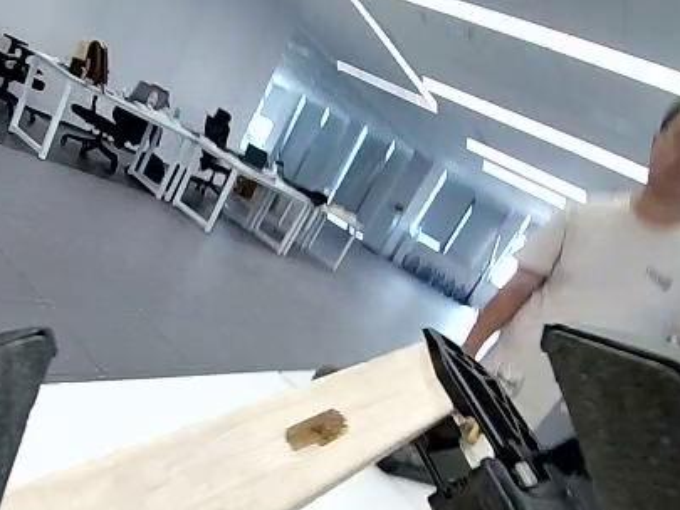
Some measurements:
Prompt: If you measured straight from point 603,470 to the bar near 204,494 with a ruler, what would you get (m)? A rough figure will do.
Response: 0.11

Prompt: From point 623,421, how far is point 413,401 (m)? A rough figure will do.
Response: 0.16

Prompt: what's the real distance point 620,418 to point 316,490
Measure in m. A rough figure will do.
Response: 0.12

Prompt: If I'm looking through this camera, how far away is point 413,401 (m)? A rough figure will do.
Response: 0.22

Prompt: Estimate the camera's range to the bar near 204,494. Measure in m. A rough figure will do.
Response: 0.14

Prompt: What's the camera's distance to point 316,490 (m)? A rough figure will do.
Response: 0.16

